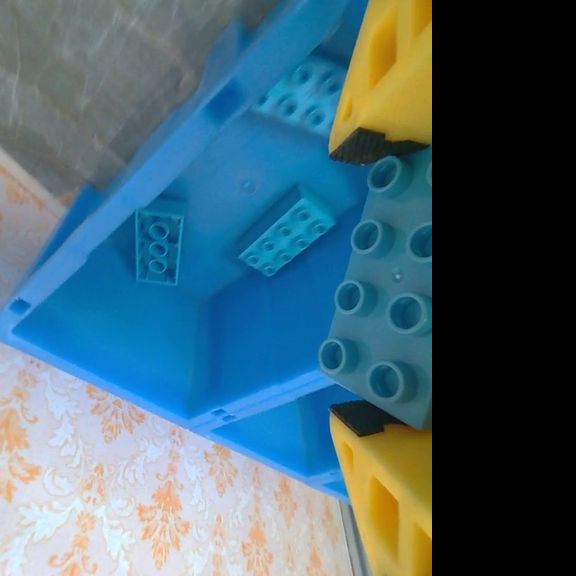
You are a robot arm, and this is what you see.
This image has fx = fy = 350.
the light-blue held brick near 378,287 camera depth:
9 cm
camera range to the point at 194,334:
29 cm
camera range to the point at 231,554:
31 cm
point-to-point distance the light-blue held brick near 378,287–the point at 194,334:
21 cm
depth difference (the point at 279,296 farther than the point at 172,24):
7 cm
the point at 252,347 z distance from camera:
24 cm
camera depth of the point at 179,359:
27 cm
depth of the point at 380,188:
8 cm
